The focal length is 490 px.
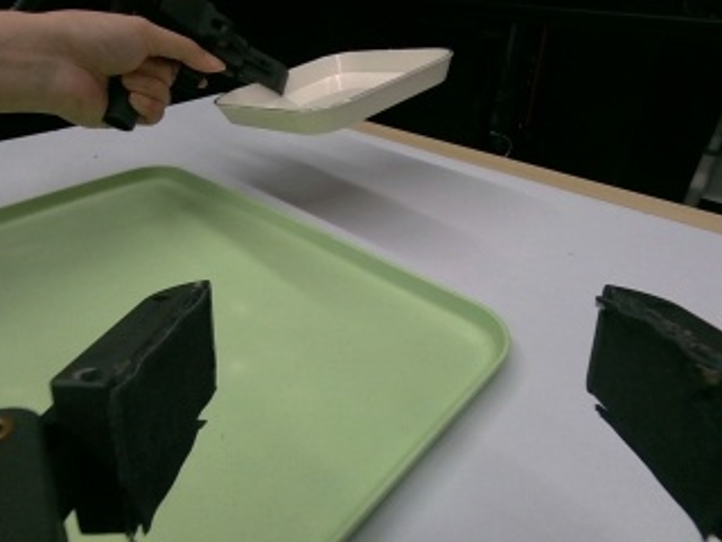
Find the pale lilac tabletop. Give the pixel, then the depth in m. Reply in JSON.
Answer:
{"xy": [553, 260], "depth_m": 0.359}

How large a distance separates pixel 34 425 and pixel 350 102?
0.288 metres

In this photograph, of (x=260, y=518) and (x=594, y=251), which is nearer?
(x=260, y=518)

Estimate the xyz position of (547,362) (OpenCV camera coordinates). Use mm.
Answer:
(103, 50, 272)

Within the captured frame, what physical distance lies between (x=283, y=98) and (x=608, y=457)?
365 millimetres

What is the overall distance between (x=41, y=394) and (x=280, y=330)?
124 millimetres

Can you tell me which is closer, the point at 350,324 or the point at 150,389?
the point at 150,389

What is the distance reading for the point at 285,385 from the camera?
250 millimetres

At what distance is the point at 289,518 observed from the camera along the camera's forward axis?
192 millimetres

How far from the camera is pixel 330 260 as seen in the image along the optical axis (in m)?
0.344

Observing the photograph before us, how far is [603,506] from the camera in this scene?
0.201 m

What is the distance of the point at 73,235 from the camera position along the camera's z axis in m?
0.372

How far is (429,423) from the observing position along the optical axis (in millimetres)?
231

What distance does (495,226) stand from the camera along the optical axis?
1.319 ft

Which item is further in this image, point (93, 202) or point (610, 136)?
point (610, 136)

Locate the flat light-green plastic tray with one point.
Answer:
[215,328]

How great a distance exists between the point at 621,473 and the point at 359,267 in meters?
0.189

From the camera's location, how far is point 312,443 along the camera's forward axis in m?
0.221

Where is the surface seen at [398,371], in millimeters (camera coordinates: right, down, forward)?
(20, 53, 259)

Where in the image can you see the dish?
[339, 89]
